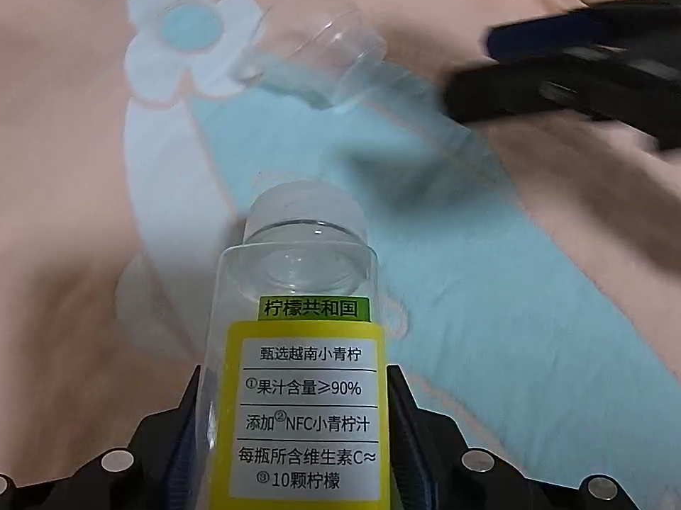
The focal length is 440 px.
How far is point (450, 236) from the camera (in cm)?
17.5
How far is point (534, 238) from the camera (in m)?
0.175
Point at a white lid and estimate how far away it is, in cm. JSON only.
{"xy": [304, 200], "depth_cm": 12.5}
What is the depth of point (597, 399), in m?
0.136
